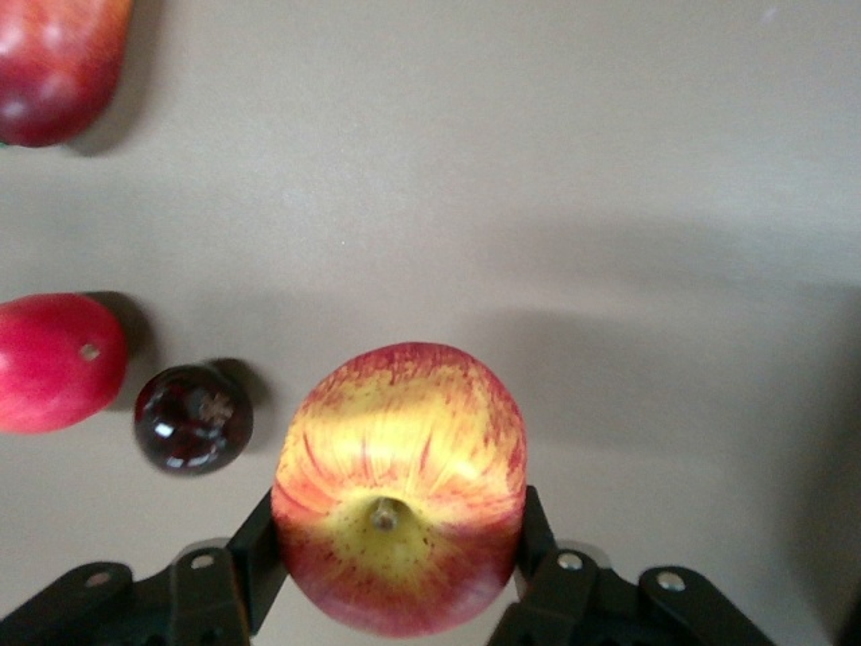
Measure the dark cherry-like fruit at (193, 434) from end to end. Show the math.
True size ≈ 5.8 cm
Edge pixels: (193, 365), (193, 475)
Apparent size = 475 - 365 = 110 px
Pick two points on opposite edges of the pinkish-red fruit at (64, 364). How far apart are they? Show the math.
True size ≈ 7.1 cm
Edge pixels: (64, 294), (64, 428)
Apparent size = 428 - 294 = 134 px
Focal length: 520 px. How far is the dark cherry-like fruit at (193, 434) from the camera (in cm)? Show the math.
Distance from the camera = focal length · true size / apparent size = 520 · 5.8 / 110 = 27.4 cm
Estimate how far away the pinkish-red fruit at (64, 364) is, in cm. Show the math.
Distance from the camera = focal length · true size / apparent size = 520 · 7.1 / 134 = 27.6 cm
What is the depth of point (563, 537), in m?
0.31
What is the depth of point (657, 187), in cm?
26.3
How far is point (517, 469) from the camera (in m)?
0.13
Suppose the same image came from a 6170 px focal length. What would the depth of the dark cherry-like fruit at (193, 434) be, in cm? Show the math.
Distance from the camera = focal length · true size / apparent size = 6170 · 5.8 / 110 = 325.3 cm
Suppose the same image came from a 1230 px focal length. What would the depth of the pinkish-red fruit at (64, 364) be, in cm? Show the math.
Distance from the camera = focal length · true size / apparent size = 1230 · 7.1 / 134 = 65.2 cm
